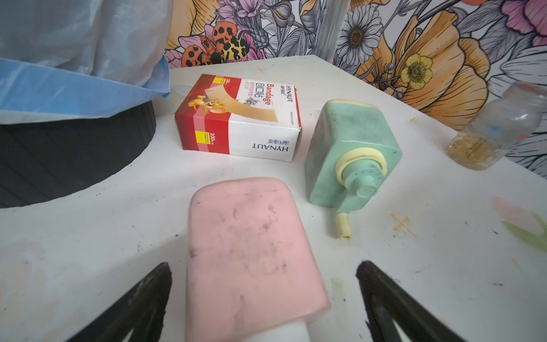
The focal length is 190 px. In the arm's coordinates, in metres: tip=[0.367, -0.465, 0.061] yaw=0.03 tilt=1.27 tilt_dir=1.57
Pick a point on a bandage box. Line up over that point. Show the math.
Bandage box: at (242, 118)
Going straight down, the gripper lands at: (267, 274)
Error right in the picture ≈ -0.025 m
Error up in the picture ≈ 0.149 m
Picture right, in the arm's axes = (cos(yaw), sin(yaw)) = (cos(0.03), sin(0.03)) = (1.000, 0.030)
Picture up, in the arm's axes = (-sin(yaw), cos(yaw)) = (-0.030, 1.000)
Move = error right × picture right + error up × picture up = -0.025 × (1.000, 0.030) + 0.149 × (-0.030, 1.000) = (-0.029, 0.148) m
Target = tip + move = (0.367, -0.465) + (-0.029, 0.148) = (0.338, -0.317) m
Distance to move = √((-0.029)² + 0.148²) = 0.151 m
Lined up to begin with (within 0.02 m)? 0.151 ≥ 0.02, so no
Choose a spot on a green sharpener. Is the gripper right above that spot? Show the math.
Green sharpener: at (352, 154)
Going straight down, the gripper lands at: (267, 274)
Error right in the picture ≈ 0.061 m
Error up in the picture ≈ 0.072 m
Picture right, in the arm's axes = (cos(yaw), sin(yaw)) = (cos(0.03), sin(0.03)) = (1.000, 0.030)
Picture up, in the arm's axes = (-sin(yaw), cos(yaw)) = (-0.030, 1.000)
Move = error right × picture right + error up × picture up = 0.061 × (1.000, 0.030) + 0.072 × (-0.030, 1.000) = (0.059, 0.074) m
Target = tip + move = (0.367, -0.465) + (0.059, 0.074) = (0.426, -0.391) m
Distance to move = √(0.059² + 0.074²) = 0.095 m
Lined up (within 0.02 m)? 0.095 ≥ 0.02, so no
